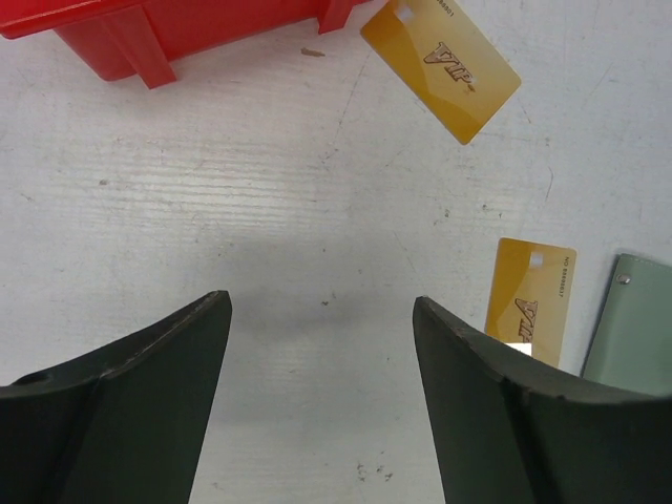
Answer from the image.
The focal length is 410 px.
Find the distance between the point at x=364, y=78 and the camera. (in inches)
8.7 inches
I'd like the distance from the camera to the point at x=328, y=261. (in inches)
8.7 inches
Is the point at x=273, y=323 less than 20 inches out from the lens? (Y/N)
Y
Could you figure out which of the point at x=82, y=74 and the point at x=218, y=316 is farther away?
The point at x=82, y=74
